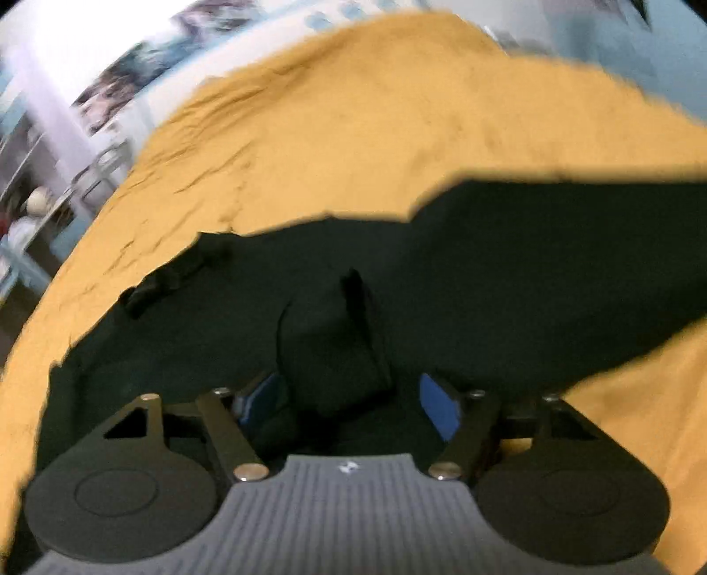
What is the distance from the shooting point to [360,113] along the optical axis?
0.578 metres

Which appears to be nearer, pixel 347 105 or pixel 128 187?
pixel 347 105

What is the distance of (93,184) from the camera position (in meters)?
1.355

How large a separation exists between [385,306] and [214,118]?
139.0 centimetres

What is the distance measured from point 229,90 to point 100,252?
93.6cm

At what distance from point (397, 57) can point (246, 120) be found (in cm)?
60.6

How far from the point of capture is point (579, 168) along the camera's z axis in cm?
23.3

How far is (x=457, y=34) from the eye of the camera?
0.918 m

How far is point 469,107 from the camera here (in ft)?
1.353

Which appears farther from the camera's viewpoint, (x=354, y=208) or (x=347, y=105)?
(x=347, y=105)

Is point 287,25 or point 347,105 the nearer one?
point 347,105

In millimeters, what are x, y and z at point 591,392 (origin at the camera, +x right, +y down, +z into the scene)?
(111, 42, 122)

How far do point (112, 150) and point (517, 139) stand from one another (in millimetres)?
2092

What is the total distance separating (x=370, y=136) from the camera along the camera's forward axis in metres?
0.451

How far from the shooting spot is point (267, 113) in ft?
3.362

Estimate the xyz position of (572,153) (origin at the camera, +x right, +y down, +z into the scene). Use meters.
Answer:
(0.216, -0.147, 0.252)

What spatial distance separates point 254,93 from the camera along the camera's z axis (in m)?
1.146

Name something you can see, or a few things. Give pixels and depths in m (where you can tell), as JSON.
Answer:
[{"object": "black cloth", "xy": [332, 336]}, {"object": "bedspread", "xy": [398, 111], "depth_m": 0.504}]
